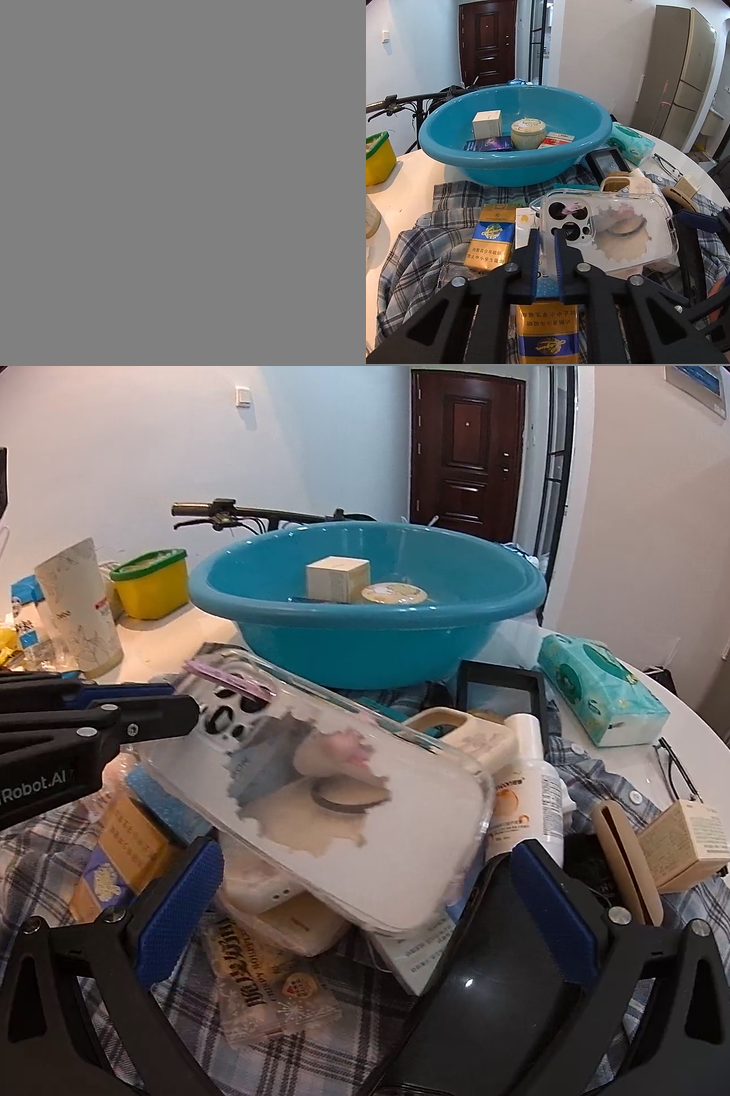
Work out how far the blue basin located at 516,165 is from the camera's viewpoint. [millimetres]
164

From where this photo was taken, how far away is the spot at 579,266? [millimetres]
76

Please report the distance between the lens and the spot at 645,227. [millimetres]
139

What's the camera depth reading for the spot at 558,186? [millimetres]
259

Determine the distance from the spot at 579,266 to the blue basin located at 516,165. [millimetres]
114

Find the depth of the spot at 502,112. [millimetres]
396

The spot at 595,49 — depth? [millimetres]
1085

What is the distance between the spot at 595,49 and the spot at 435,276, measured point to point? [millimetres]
1628

